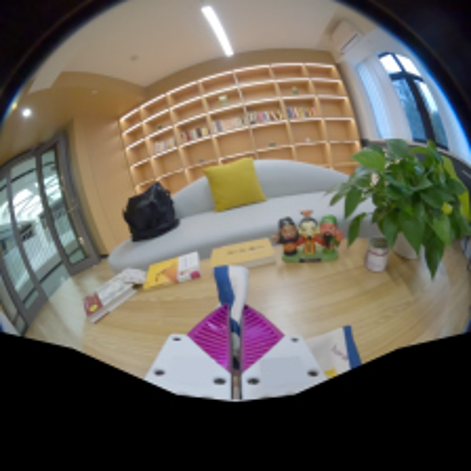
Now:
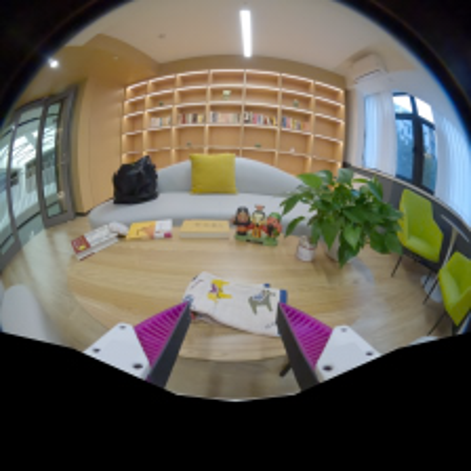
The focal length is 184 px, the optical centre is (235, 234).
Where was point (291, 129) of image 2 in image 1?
[299, 118]
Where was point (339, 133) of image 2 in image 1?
[346, 110]
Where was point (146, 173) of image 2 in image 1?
[159, 201]
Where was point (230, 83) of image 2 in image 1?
[222, 87]
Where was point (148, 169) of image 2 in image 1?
[160, 196]
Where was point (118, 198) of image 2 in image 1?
[136, 235]
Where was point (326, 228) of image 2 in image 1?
[404, 222]
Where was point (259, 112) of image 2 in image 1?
[262, 109]
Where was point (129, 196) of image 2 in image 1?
[146, 230]
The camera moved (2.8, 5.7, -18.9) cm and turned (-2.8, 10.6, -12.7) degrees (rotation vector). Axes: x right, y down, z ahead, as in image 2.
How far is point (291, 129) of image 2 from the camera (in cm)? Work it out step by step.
Match in image 1: (299, 118)
Lens distortion: too large to triangulate
Depth ≈ 253.4 cm
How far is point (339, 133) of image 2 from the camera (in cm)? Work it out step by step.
Match in image 1: (346, 110)
Lens distortion: too large to triangulate
Depth ≈ 241.9 cm
